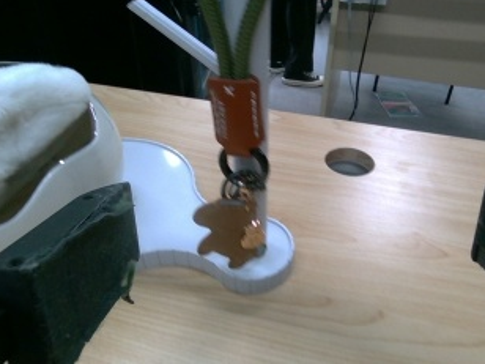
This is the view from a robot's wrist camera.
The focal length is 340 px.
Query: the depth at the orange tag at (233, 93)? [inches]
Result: 5.7 inches
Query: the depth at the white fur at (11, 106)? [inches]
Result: 6.5 inches
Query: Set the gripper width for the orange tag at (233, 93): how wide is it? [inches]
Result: 0.8 inches
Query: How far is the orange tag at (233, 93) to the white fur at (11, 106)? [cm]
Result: 11.2 centimetres
